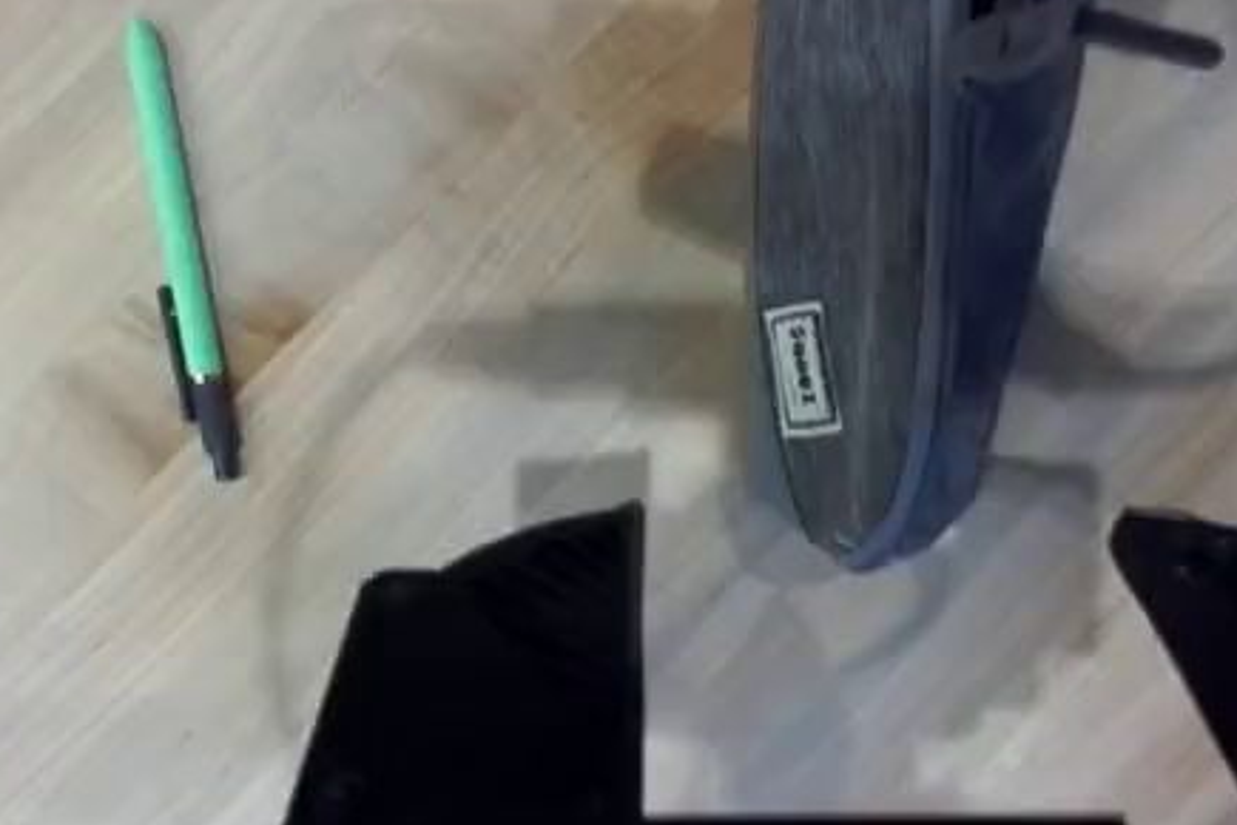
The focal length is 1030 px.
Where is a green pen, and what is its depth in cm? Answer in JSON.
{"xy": [174, 243], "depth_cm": 32.1}
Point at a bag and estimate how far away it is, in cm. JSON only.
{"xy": [868, 214], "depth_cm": 25.0}
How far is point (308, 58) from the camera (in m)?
0.328
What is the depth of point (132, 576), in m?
0.330
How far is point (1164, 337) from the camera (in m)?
0.335
